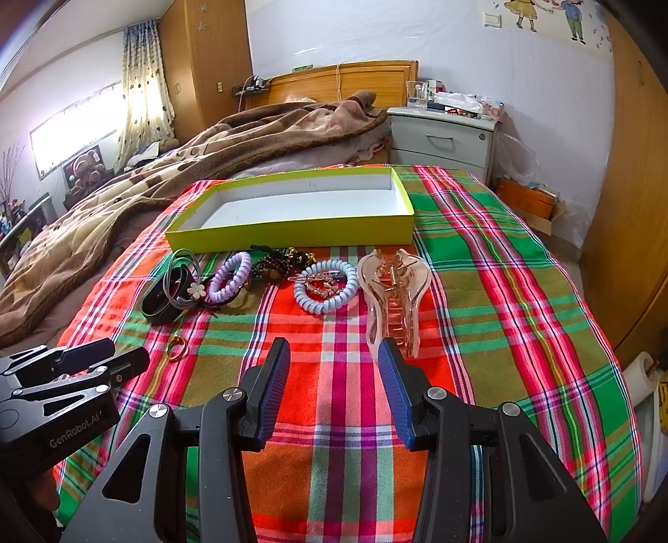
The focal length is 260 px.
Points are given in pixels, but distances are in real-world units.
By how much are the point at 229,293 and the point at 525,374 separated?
0.746 ft

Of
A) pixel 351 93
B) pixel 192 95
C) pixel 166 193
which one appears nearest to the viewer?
pixel 166 193

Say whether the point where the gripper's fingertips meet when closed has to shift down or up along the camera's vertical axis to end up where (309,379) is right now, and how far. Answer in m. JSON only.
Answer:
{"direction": "down", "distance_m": 0.025}

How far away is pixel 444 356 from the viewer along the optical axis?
154 mm

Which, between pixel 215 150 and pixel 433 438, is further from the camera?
pixel 215 150

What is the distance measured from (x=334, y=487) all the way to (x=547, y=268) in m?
0.276

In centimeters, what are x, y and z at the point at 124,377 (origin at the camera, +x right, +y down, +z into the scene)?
(-12.8, 6.0, 11.1)

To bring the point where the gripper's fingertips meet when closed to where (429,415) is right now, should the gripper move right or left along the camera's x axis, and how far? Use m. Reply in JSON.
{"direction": "right", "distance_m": 0.030}

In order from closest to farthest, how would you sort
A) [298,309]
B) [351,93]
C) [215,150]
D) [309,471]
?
1. [309,471]
2. [298,309]
3. [215,150]
4. [351,93]

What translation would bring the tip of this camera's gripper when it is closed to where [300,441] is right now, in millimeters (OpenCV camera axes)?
(-18, 50, -10)

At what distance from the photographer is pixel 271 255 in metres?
0.220

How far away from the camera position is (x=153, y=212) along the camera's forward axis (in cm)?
47.1

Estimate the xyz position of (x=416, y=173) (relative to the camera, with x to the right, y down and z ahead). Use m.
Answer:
(0.145, -0.185, 0.401)

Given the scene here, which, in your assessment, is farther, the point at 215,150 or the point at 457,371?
the point at 215,150

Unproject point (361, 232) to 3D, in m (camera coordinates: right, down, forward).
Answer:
(0.028, -0.046, 0.243)

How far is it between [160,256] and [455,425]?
345 mm

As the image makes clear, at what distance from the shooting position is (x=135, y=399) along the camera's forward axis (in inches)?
5.29

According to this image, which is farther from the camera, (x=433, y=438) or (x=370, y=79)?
(x=370, y=79)

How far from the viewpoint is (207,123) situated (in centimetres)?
156.7

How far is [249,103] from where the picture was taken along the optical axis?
168.9 cm

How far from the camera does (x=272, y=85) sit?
1478mm

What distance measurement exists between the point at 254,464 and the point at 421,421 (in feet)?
0.316

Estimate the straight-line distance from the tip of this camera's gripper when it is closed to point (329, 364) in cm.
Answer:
3.4

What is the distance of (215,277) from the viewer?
0.722 ft

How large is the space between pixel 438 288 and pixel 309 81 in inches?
67.61

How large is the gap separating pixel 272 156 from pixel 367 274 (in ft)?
1.963

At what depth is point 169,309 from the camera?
18.6cm
